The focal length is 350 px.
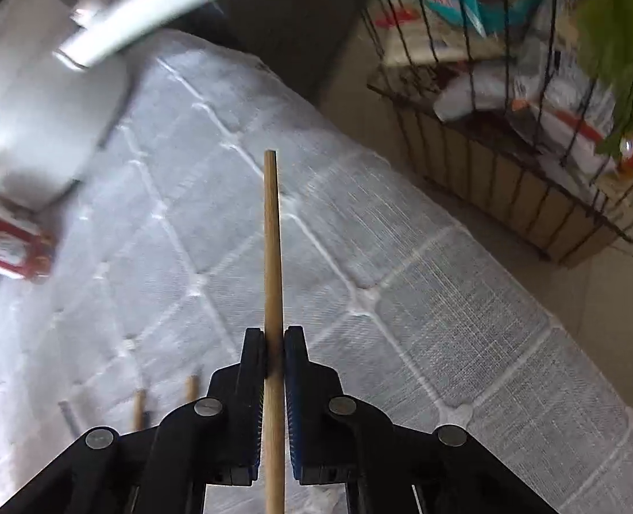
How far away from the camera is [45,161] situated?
0.796ft

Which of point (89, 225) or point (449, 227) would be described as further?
point (89, 225)

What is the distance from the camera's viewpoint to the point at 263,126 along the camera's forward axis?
22.2cm

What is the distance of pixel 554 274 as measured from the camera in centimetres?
38.3

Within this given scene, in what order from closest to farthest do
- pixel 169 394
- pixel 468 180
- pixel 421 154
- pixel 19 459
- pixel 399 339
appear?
pixel 399 339 < pixel 169 394 < pixel 19 459 < pixel 468 180 < pixel 421 154

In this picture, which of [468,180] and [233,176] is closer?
[233,176]

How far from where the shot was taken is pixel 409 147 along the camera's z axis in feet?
1.342

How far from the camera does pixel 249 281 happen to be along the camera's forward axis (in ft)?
0.626

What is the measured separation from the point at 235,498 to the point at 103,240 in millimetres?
215

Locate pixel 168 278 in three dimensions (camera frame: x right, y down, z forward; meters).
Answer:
(-0.094, 0.014, 0.212)

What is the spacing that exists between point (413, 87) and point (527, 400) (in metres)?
0.280

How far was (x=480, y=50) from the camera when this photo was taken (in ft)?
0.658

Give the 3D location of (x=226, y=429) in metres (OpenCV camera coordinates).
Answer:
(-0.020, 0.039, 0.072)

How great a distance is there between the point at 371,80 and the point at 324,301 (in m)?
0.268

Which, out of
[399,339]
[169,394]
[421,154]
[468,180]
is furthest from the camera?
[421,154]

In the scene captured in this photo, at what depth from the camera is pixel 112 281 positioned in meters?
0.230

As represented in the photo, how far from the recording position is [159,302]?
208mm

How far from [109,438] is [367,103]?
614 millimetres

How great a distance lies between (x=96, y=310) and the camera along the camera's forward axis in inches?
8.94

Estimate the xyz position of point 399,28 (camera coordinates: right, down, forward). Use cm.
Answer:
(7.5, -18.9, 24.6)

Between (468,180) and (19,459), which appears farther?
(468,180)

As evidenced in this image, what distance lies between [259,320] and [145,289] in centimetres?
9.2

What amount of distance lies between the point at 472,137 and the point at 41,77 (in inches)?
14.97
